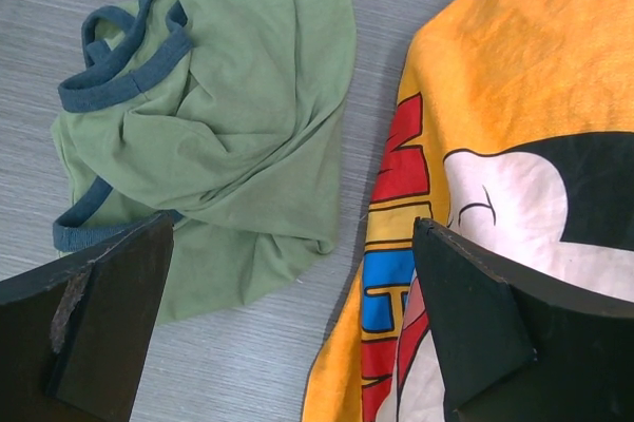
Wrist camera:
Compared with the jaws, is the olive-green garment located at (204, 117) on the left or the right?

From what I can see, left.

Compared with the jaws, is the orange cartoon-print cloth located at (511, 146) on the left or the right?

From what I can see, right.

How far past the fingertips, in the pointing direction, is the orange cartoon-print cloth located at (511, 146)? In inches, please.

The orange cartoon-print cloth located at (511, 146) is 3.1 in ahead.

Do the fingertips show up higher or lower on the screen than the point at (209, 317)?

In the shot, the fingertips appear higher than the point at (209, 317).

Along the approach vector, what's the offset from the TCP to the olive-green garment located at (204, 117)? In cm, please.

The olive-green garment located at (204, 117) is 13.3 cm ahead.

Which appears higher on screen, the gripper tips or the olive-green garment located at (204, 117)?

The olive-green garment located at (204, 117) is higher in the frame.

